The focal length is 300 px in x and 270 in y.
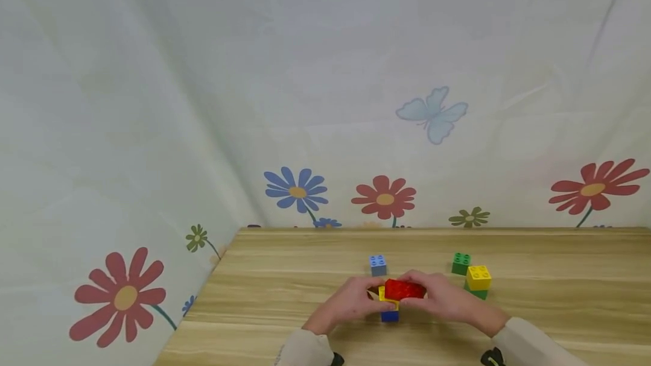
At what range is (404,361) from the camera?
46.3 cm

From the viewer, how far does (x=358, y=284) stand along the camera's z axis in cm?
50.0

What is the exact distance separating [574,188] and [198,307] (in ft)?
2.740

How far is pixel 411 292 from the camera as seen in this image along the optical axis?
0.478m

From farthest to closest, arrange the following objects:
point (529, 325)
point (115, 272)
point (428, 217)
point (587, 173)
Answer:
1. point (428, 217)
2. point (587, 173)
3. point (115, 272)
4. point (529, 325)

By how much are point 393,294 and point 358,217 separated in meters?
0.291

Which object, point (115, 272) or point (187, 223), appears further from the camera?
point (187, 223)

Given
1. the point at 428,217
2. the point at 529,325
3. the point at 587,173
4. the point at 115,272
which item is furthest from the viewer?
the point at 428,217

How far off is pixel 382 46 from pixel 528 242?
55.8 centimetres

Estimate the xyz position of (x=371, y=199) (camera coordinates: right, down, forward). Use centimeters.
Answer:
(11.0, 4.4, 69.2)

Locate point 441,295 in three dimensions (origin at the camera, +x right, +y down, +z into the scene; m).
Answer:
(0.176, 0.190, 0.429)

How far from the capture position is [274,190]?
0.724 metres

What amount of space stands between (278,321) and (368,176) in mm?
374

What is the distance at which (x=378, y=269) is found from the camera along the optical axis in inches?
24.30

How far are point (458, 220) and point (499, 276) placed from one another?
0.562 ft

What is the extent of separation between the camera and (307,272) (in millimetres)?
662

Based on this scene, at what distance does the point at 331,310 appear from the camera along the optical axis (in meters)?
0.449

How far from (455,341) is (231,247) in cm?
57.2

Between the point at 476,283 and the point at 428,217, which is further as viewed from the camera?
the point at 428,217

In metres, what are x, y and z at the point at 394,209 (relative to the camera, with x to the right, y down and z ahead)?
(0.169, 0.072, 0.710)

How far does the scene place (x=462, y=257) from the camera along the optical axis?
582 millimetres

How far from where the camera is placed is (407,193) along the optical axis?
0.666m
